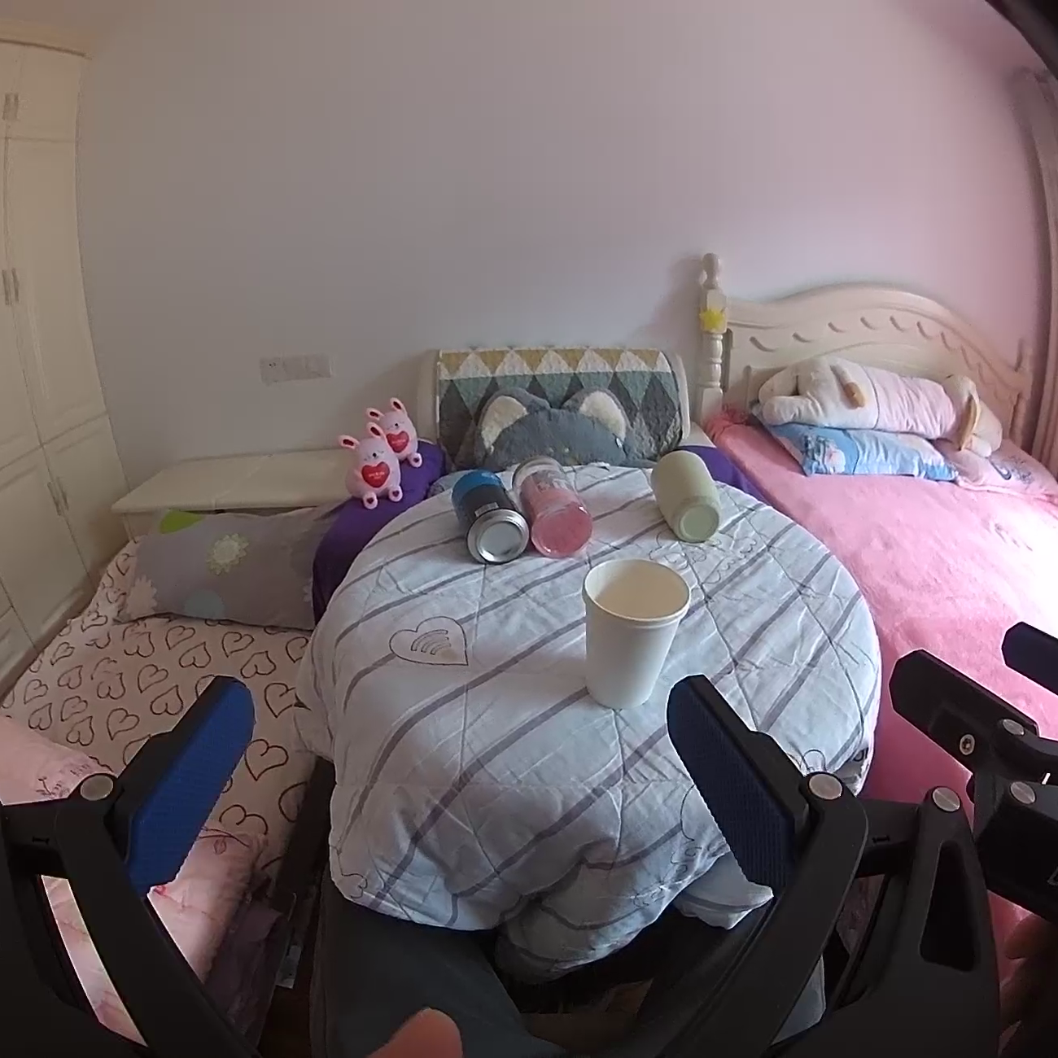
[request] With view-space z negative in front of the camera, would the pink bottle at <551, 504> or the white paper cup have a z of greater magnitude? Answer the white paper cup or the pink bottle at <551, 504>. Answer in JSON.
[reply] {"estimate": "the pink bottle"}
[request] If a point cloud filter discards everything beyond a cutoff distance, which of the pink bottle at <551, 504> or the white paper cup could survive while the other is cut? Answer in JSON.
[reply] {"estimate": "the white paper cup"}
